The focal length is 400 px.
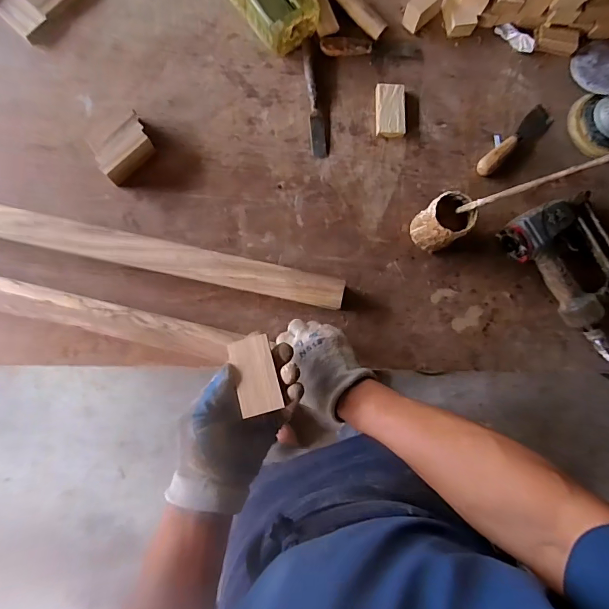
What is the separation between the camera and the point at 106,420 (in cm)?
128.0

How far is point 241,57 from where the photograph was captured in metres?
0.639

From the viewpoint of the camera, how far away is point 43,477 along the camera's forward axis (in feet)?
4.079

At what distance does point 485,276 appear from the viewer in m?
0.646

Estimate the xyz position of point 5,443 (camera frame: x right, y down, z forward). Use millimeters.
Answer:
(-918, 427, 1227)

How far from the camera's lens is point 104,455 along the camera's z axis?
1.278m

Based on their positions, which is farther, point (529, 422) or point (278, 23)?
point (529, 422)

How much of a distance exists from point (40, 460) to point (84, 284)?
3.186 feet

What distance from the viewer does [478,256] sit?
2.112ft

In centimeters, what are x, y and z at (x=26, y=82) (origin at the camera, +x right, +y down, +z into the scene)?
(-42.0, -33.5, 60.3)

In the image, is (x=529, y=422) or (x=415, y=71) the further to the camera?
(x=529, y=422)

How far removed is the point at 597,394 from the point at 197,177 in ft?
5.326

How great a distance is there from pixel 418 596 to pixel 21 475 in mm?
1396

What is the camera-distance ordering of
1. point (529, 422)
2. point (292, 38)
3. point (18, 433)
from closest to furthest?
point (292, 38) < point (18, 433) < point (529, 422)

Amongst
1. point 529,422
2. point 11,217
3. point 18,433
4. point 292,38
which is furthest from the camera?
point 529,422

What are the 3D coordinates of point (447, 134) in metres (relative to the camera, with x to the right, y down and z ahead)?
(0.236, -0.280, 0.656)

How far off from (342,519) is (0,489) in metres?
1.296

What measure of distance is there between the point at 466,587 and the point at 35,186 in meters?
0.702

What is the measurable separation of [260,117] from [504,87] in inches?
16.47

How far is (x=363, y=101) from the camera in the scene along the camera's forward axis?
0.654 metres

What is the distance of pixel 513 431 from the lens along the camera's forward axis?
1419 mm

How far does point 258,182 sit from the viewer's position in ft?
2.055

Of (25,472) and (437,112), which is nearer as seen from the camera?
(437,112)
